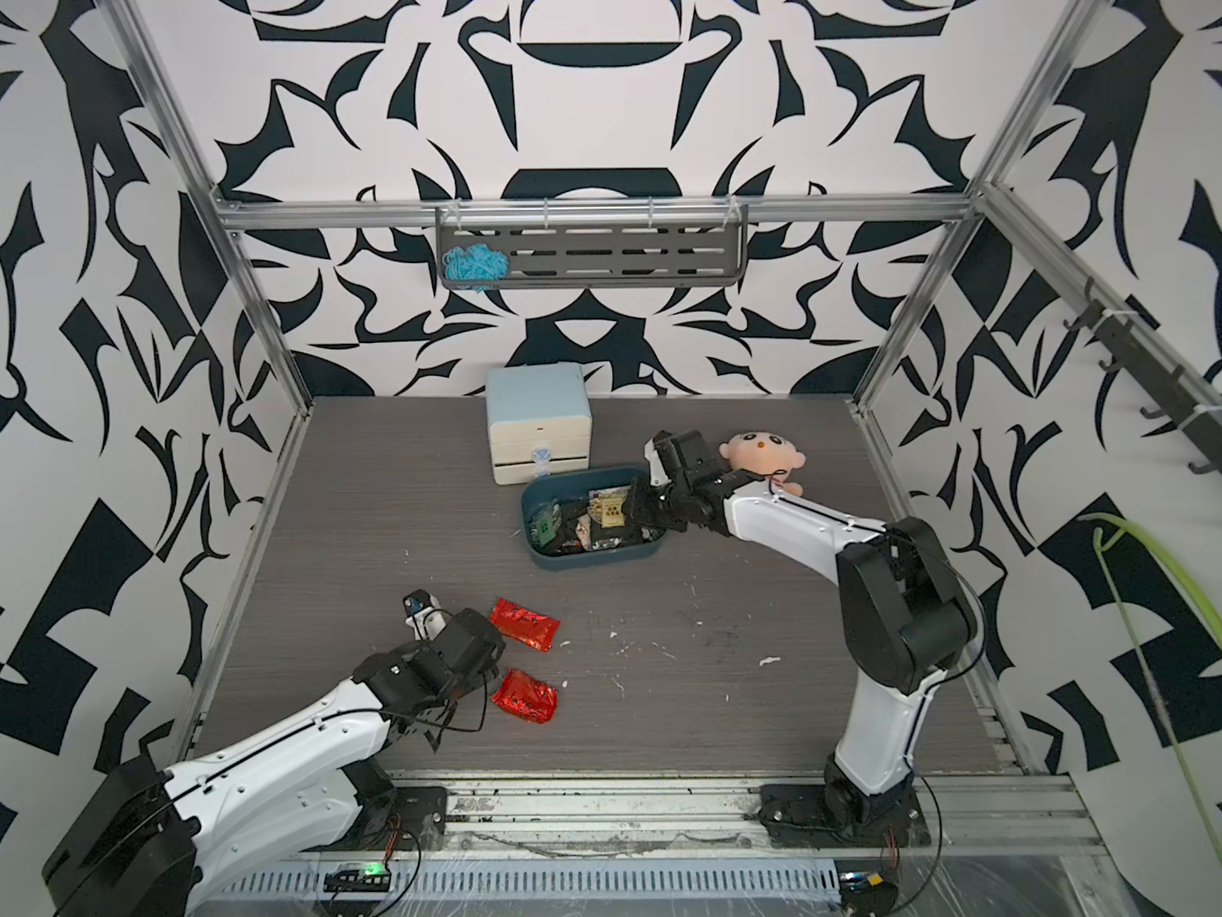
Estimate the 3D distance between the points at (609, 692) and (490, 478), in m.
0.417
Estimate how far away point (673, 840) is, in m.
0.744
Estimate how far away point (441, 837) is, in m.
0.735
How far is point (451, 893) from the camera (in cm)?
70.7
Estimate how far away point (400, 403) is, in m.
1.254
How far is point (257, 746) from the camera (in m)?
0.489
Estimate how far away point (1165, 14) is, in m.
0.659
